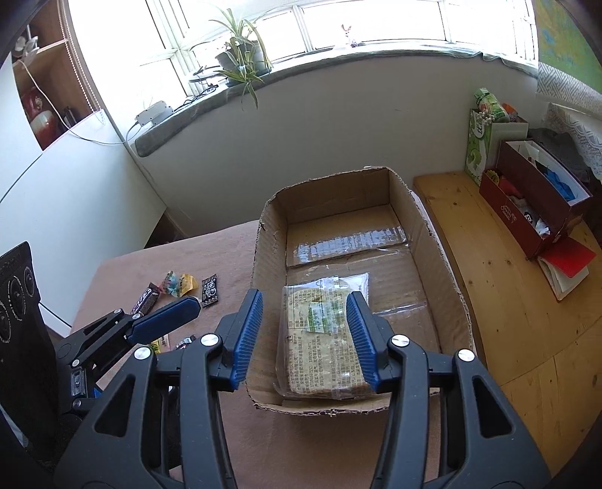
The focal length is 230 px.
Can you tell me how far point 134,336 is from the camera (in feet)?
0.366

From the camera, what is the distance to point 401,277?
235mm

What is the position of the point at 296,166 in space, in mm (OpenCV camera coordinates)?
(-18, -224, 714)

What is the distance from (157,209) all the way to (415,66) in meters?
1.029

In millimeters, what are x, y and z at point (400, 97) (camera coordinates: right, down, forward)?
(278, -397, 530)

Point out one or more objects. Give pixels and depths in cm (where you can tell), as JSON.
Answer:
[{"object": "green carton", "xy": [480, 132], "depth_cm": 49.8}, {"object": "red box", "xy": [527, 211]}, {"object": "black sachet", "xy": [210, 290], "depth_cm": 30.0}, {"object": "dark chocolate bar", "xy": [145, 299], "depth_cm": 30.9}, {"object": "open cardboard box", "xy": [269, 233], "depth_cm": 28.1}, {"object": "wooden bench", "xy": [500, 301]}]

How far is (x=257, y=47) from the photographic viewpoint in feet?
1.408

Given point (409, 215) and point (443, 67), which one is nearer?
point (409, 215)

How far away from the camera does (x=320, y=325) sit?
0.186 meters

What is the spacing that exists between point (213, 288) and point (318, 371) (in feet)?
0.654

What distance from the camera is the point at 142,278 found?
0.375 m

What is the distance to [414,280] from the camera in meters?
0.227

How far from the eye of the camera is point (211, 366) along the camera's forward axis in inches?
2.59

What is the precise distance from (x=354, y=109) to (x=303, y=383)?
0.648 m

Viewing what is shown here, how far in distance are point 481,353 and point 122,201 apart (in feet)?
3.631

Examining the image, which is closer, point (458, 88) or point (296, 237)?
point (296, 237)

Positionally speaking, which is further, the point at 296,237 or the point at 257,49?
the point at 257,49

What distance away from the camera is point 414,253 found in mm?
239
